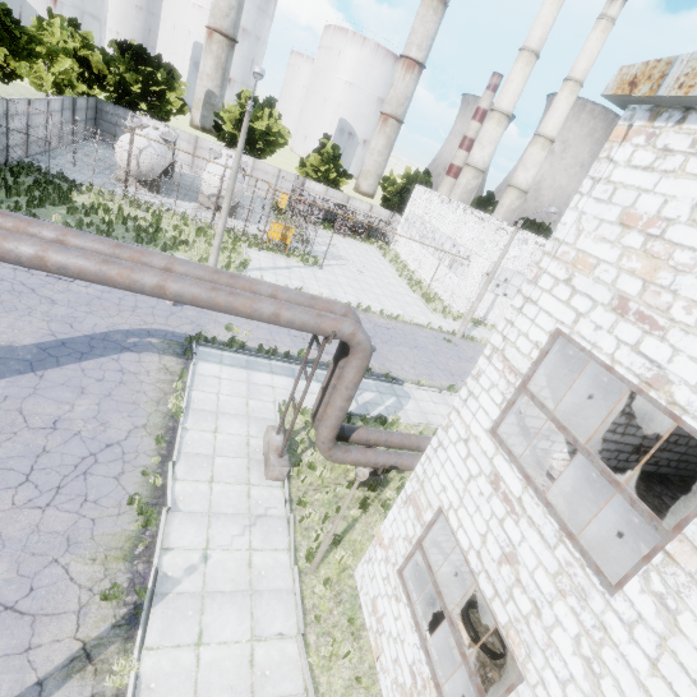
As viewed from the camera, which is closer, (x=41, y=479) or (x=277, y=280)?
(x=41, y=479)

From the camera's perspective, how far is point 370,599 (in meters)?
9.35

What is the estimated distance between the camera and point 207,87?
7904 centimetres

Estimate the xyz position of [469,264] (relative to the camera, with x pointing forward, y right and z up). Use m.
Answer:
(34.36, 10.32, 7.10)

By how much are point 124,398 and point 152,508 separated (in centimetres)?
443

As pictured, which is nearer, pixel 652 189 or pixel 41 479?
pixel 652 189

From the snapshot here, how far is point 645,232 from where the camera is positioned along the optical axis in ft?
16.8

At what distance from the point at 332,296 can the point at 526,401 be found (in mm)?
20596

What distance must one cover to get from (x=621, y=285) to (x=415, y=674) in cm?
754

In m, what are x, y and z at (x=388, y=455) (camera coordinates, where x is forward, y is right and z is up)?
(12.88, 1.30, -3.38)

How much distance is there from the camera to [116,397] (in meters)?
12.7

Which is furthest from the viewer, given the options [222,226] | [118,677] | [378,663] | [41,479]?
[222,226]

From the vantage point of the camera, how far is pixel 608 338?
528cm

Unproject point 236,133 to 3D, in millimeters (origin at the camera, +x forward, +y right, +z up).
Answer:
(46451, -12385, 24055)

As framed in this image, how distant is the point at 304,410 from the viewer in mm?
15075

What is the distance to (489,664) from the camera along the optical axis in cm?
851

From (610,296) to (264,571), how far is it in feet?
29.8

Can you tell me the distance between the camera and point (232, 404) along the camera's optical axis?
14.4 meters

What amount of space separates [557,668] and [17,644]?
27.8 ft

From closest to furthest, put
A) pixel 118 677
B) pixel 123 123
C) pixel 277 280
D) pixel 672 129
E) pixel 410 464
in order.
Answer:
pixel 672 129 → pixel 118 677 → pixel 410 464 → pixel 277 280 → pixel 123 123

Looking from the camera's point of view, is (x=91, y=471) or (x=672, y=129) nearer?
(x=672, y=129)

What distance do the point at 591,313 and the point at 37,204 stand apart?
27198 millimetres

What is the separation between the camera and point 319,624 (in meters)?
8.96
